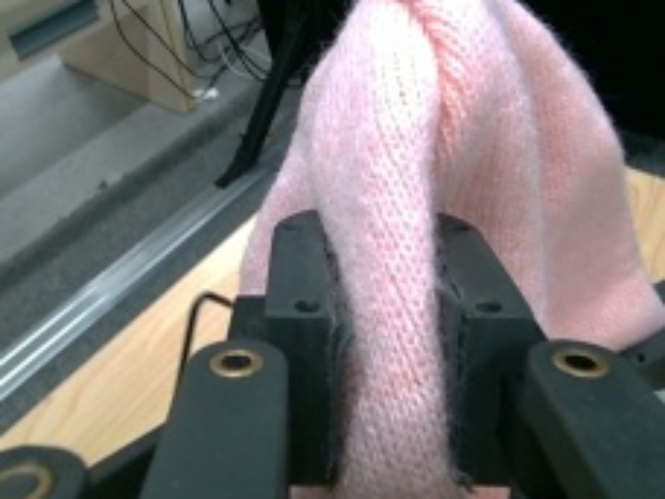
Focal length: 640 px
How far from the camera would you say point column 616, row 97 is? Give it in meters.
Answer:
1.331 m
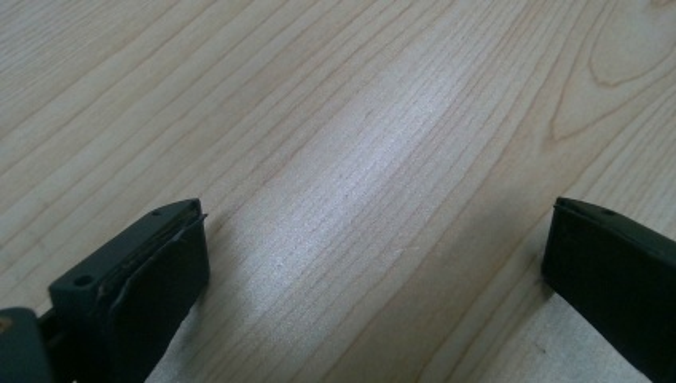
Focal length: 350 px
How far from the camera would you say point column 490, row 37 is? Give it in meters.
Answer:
0.122 m
